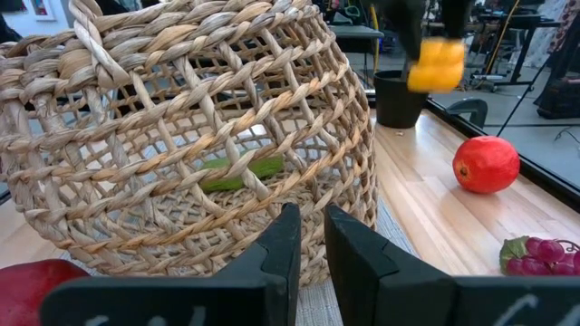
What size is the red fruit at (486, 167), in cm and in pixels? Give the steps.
Real size ≈ 7.3 cm
Edge pixels: (479, 137), (493, 192)
Size in the image = √((493 − 479)² + (192 − 137)²) = 57 px
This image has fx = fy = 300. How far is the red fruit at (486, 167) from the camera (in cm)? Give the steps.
Depth = focal length × real size / size in the image = 300 × 7.3 / 57 = 38.4 cm
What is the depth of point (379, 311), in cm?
6.0
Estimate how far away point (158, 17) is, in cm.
12.6
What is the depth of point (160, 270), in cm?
14.3
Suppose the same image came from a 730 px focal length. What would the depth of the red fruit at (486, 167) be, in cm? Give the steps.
Depth = focal length × real size / size in the image = 730 × 7.3 / 57 = 93.5 cm
